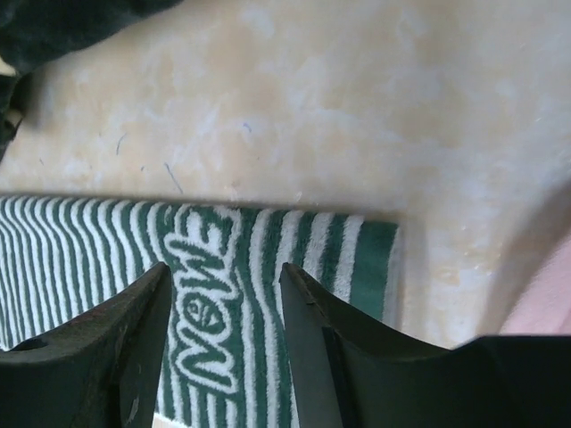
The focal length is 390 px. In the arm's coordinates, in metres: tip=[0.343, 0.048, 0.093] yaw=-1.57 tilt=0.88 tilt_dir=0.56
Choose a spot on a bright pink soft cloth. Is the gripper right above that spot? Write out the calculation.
Bright pink soft cloth: pixel (567, 300)
Spot straight below the gripper: (304, 236)
Offset right in the image ≈ 0.110 m
Offset up in the image ≈ -0.007 m
Image right, in the arm's axes = (cos(yaw), sin(yaw)) = (cos(-1.57), sin(-1.57)) = (0.001, -1.000)
Image up, in the arm's axes = (-sin(yaw), cos(yaw)) = (1.000, 0.001)
Move = offset right * image right + offset up * image up = 0.110 * (0.001, -1.000) + (-0.007) * (1.000, 0.001) = (-0.007, -0.110) m
Goal = tip + move = (0.343, 0.048) + (-0.007, -0.110) = (0.336, -0.062) m
Length of the move = sqrt((-0.007)^2 + (-0.110)^2) = 0.110 m
Lined up (within 0.02 m)? 0.110 >= 0.02, so no
